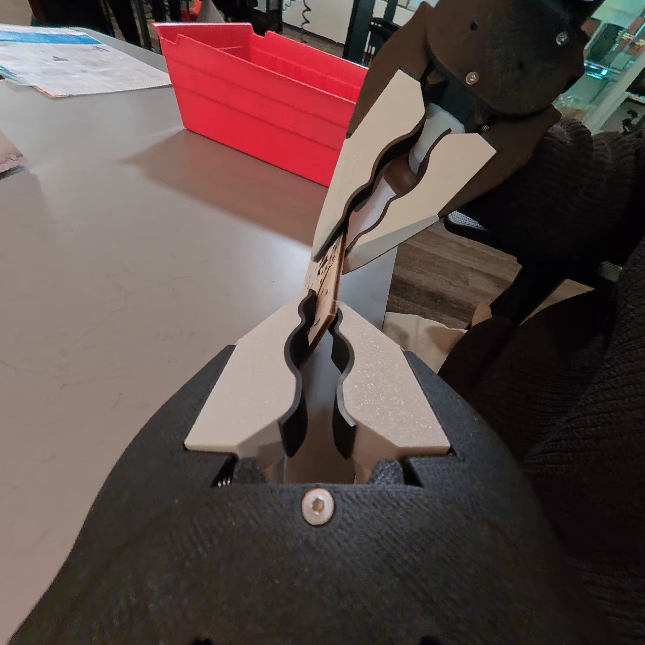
1. Taking depth into account, what's the distance between the red bin @ (258, 104) and pixel (166, 461) (inches)?
16
2. dist the grey table @ (139, 244) to pixel (154, 424) (inches)?
9
3. Depth to pixel (482, 511), please. In inches, please.
2
4. If you measured straight from pixel (170, 148) to pixel (482, 511) with a ruler, what would you get (inches)?
18
5. From the camera, how far is the red bin @ (258, 104) (inches)?
13
